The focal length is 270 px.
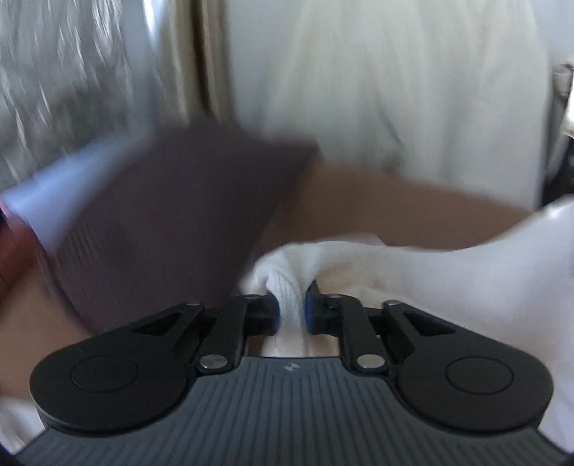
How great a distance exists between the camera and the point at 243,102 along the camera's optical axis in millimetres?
1056

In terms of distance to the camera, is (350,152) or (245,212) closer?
(245,212)

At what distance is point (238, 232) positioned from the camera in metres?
0.235

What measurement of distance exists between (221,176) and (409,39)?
569mm

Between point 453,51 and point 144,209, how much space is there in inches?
28.17

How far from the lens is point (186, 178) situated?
0.239 metres

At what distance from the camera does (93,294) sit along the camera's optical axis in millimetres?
187

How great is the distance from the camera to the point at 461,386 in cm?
4.5

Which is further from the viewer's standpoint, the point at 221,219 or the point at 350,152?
the point at 350,152

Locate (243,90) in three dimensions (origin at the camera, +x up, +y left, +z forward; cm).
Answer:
(57.3, 20.2, 103.0)

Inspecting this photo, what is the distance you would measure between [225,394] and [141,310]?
17.9cm

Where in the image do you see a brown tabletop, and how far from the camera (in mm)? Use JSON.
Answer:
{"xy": [395, 208], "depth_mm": 410}

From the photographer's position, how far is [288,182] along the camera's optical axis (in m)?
0.307

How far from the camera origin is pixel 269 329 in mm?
98

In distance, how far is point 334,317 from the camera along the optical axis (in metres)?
0.098

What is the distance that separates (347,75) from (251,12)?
1.998 ft

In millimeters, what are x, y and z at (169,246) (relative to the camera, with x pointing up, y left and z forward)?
(-18, 102, 209)

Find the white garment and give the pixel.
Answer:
[431,272]

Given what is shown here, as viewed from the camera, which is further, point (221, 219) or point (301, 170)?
point (301, 170)
